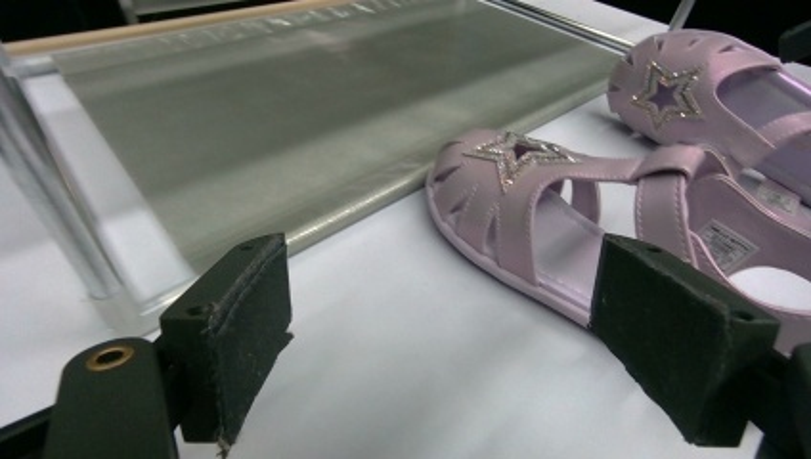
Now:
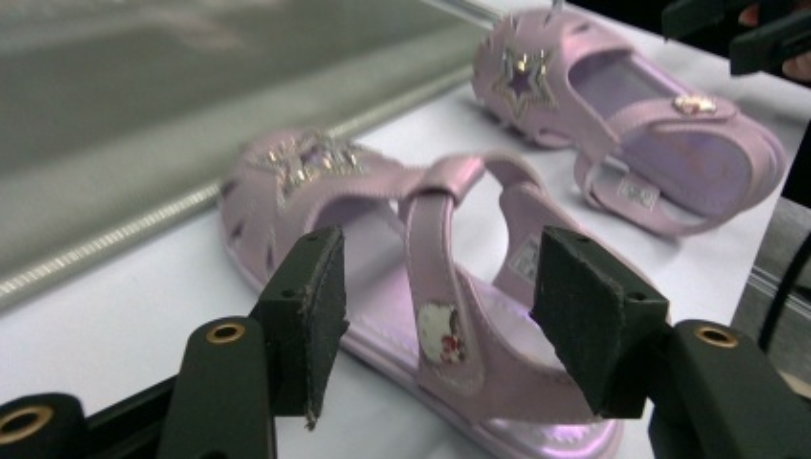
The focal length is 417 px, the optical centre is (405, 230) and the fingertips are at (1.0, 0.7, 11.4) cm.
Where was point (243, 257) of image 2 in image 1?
[458, 229]
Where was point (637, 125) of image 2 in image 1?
[795, 133]
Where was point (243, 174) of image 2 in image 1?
[460, 162]
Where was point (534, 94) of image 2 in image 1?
[679, 107]
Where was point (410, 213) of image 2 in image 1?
[638, 190]
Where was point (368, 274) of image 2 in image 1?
[554, 248]
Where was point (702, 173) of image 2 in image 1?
out of view
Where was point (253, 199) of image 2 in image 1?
[474, 181]
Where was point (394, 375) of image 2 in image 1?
[587, 326]
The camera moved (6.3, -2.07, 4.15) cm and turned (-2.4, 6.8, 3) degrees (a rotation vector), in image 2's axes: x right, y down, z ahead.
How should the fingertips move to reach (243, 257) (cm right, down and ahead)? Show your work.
In image 1: (458, 229)
Lens distortion: small
With the camera's turn undone = (458, 229) rotated by (2.4, -6.8, -3) degrees = (408, 210)
Disparity in x = 408 - 243 = 165 px
Pixels from centre = 408 - 405 = 3 px
Depth = (focal length * move right - pixels from centre * move ahead) / disparity = (417 * 6.3 - 3 * 4.15) / 165 = (2627.1 - 12.45) / 165 = 2614.65 / 165 = 15.8 cm
Right of the camera = (x - centre x) * depth / focal length = (243 - 405) * 15.8 / 417 = -6.1 cm
Down from the camera = (y - centre y) * depth / focal length = (257 - 230) * 15.8 / 417 = 1.0 cm
From the fingertips = (right, down, depth) - fingertips = (-6.1, 1.0, 15.8) - (1.0, 0.7, 11.4) = (-7.1, 0.3, 4.4) cm
Would the fingertips close on that exact spot? no
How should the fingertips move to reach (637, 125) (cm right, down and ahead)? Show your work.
In image 1: (795, 133)
Lens distortion: small
With the camera's turn undone = (795, 133) rotated by (2.4, -6.8, -3) degrees = (709, 107)
Disparity in x = 709 - 637 = 72 px
Pixels from centre = 709 - 405 = 304 px
Depth = (focal length * move right - pixels from centre * move ahead) / disparity = (417 * 6.3 - 304 * 4.15) / 72 = (2627.1 - 1261.6) / 72 = 1365.5 / 72 = 19.0 cm
Right of the camera = (x - centre x) * depth / focal length = (637 - 405) * 19.0 / 417 = 10.6 cm
Down from the camera = (y - centre y) * depth / focal length = (125 - 230) * 19.0 / 417 = -4.8 cm
From the fingertips = (right, down, depth) - fingertips = (10.6, -4.8, 19.0) - (1.0, 0.7, 11.4) = (9.6, -5.5, 7.6) cm
Would the fingertips close on that exact spot? no
